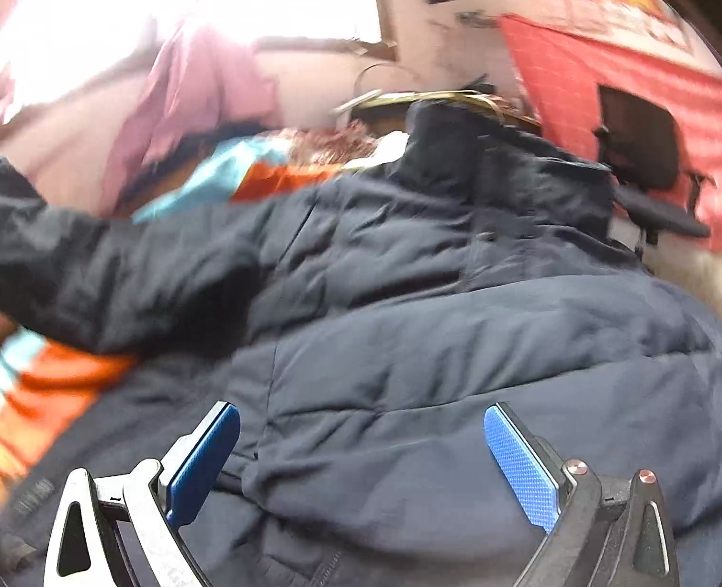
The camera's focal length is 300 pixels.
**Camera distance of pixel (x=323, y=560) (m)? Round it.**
About 0.09 metres.

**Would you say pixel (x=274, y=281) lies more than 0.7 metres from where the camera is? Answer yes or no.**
No.

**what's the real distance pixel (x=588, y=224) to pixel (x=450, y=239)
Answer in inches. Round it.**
About 6 inches.

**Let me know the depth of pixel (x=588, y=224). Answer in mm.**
About 236 millimetres.

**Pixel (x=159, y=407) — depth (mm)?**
About 178 millimetres.

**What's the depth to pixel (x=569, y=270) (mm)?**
About 208 millimetres.

